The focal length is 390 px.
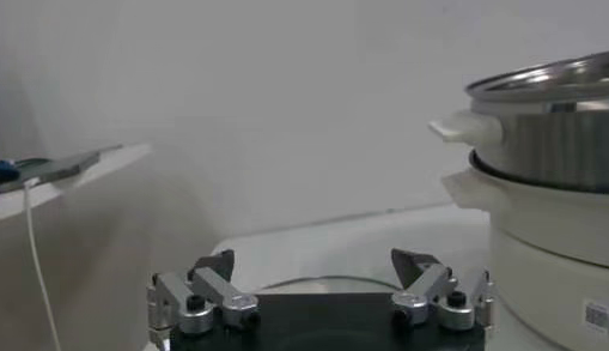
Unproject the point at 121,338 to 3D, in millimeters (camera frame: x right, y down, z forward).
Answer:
(-399, 353, 848)

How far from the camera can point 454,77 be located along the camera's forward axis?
654mm

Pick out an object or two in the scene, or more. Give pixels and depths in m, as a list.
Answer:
- steamer (577, 144): 0.269 m

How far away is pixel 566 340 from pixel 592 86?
20.1 centimetres

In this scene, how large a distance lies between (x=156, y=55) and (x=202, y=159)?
204 millimetres

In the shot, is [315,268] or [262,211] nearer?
[315,268]

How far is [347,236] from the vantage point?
655 mm

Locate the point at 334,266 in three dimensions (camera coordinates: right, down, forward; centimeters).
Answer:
(4.2, 12.8, 56.1)

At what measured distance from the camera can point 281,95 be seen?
2.254 feet

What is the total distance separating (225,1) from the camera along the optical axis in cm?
65.6

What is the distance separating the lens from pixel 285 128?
70.1cm

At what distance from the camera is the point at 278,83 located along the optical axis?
2.239 ft

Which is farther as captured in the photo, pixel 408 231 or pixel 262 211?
pixel 262 211

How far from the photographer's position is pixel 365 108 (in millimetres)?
680

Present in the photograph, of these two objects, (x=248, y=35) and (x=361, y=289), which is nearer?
(x=361, y=289)

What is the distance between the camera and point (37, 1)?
0.683 meters

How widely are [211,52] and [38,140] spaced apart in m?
0.394

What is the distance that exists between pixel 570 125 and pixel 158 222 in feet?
2.289
